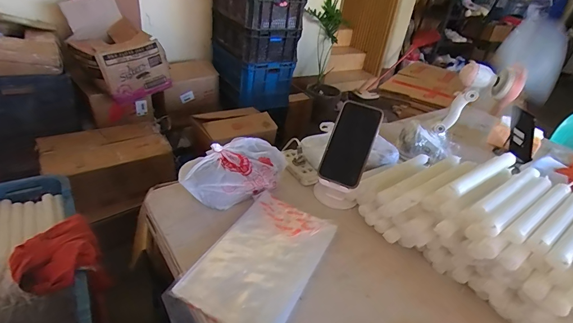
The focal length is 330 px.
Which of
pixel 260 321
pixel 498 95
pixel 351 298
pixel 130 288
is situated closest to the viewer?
pixel 260 321

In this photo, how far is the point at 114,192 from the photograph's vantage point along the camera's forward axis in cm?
128.7

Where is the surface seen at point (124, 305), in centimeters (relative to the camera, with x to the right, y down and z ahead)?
(-52.6, 47.0, 107.8)

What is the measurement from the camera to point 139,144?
1.38 metres

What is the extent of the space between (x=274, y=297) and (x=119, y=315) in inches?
34.06

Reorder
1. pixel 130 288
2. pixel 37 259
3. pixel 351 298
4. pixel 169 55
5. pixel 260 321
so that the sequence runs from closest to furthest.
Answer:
pixel 260 321 → pixel 351 298 → pixel 37 259 → pixel 130 288 → pixel 169 55

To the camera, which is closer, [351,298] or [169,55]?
[351,298]

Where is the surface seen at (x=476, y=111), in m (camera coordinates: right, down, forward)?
(0.587, -0.153, 1.021)

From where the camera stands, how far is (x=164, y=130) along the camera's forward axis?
171.2 centimetres

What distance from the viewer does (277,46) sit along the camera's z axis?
6.626 ft

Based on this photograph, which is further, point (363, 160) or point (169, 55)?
point (169, 55)

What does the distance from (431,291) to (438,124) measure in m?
0.48

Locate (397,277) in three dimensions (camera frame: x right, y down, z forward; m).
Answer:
(0.181, 0.188, 0.540)

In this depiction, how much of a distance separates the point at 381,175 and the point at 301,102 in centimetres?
189.2

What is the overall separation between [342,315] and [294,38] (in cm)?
187.7

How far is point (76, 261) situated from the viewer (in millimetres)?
656

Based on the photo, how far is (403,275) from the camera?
1.784 feet

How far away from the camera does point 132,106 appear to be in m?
1.62

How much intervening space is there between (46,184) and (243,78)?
4.533ft

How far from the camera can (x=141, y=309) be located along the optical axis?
3.560 feet

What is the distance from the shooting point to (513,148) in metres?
0.96

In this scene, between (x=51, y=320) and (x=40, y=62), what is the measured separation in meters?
1.01

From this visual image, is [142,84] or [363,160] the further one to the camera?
[142,84]
